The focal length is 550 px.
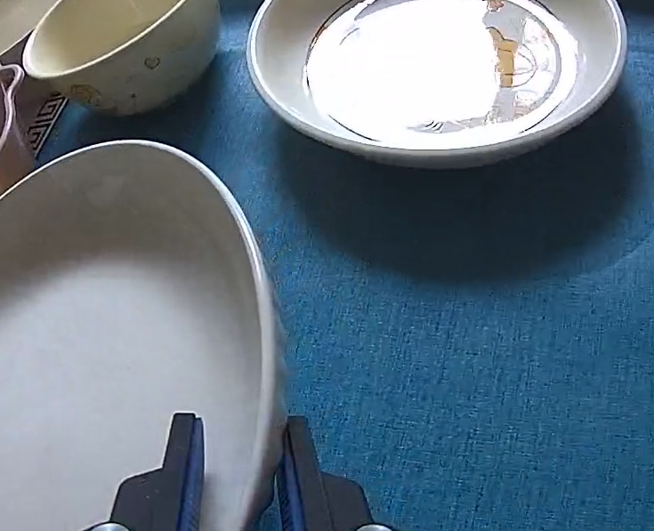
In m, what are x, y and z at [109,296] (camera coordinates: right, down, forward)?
(-0.068, 0.010, 0.163)

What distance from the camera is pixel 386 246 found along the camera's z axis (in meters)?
0.206

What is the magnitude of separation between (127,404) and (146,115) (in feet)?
0.631

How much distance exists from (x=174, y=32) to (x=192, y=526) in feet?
0.722

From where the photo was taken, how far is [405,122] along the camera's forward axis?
22.5 centimetres

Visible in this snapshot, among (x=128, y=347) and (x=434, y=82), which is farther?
(x=434, y=82)

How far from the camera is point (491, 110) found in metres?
0.218

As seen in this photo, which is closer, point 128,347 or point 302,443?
point 302,443

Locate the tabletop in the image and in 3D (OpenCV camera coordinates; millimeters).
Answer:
(545,382), at (73, 37, 168)

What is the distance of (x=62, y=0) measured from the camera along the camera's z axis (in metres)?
0.273

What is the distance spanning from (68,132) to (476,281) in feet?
0.819

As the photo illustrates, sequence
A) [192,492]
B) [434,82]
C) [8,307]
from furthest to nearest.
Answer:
[434,82], [8,307], [192,492]

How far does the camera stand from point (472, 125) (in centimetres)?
21.6

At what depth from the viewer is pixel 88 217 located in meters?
0.172

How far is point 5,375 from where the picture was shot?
165mm

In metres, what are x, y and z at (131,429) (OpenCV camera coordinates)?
(-0.053, 0.045, 0.138)

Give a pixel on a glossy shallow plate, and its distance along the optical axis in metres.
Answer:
(438, 44), 0.244 metres

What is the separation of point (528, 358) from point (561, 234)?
5.0 centimetres

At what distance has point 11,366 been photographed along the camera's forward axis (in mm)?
166
